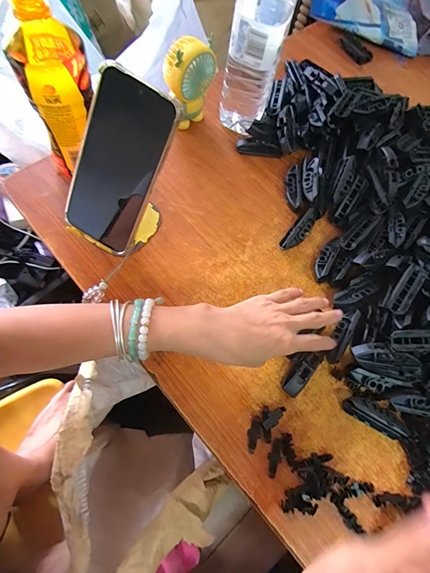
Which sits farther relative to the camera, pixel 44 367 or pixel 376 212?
pixel 376 212

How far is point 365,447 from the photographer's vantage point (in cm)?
33.6

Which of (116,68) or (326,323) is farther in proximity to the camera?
(326,323)

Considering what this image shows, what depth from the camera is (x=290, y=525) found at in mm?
301

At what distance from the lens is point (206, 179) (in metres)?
0.444

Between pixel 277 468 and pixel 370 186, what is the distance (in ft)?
1.225

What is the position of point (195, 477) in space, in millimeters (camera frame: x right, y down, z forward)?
(-22, 217, 355)

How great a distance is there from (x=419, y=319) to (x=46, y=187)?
0.479 metres

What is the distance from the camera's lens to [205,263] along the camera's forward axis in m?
0.393

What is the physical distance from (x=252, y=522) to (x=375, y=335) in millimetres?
694

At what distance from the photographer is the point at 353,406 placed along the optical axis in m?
0.335

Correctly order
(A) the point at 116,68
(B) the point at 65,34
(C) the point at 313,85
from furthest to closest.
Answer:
(C) the point at 313,85 > (B) the point at 65,34 > (A) the point at 116,68

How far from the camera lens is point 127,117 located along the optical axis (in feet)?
1.047

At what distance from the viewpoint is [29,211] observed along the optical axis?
1.293 feet

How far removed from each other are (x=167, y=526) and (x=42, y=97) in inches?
17.75

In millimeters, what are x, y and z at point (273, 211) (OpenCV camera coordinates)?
(82, -105, 437)

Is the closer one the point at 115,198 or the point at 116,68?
the point at 116,68

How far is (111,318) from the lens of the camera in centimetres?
28.7

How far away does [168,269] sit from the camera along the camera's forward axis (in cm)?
38.3

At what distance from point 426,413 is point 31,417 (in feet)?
1.782

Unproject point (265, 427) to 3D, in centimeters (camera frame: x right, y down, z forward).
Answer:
(5.1, 14.4, 31.8)

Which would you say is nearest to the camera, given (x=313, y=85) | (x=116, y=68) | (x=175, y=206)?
(x=116, y=68)

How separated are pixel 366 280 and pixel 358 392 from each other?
0.136m
